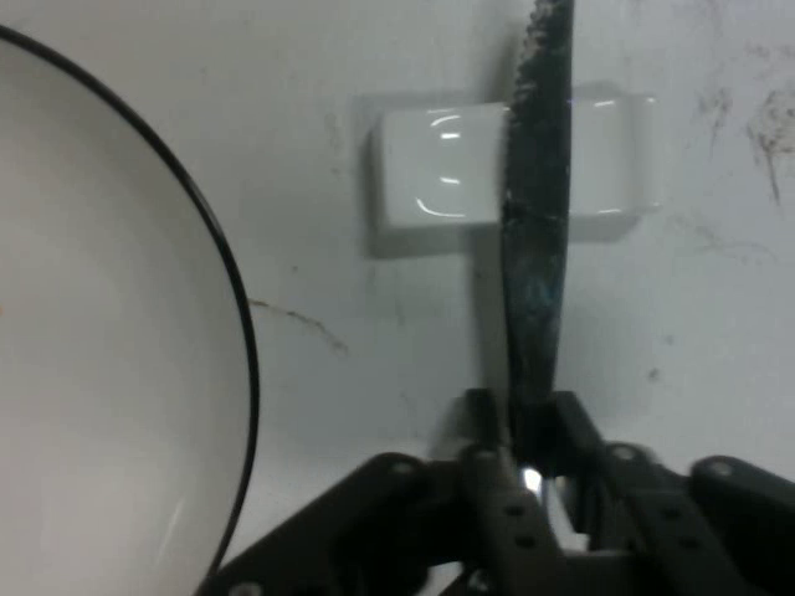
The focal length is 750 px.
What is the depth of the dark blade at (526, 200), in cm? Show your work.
Physical span ≈ 1.7 cm
Endpoints: (501, 199), (569, 202)
Span in pixels = sqrt((569 - 501)^2 + (202 - 199)^2) = 68 px
Depth = focal length * physical span / span in pixels = 750 * 1.7 / 68 = 18.8 cm
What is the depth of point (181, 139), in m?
0.20
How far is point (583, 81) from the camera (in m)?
0.21
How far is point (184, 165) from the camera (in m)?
0.20
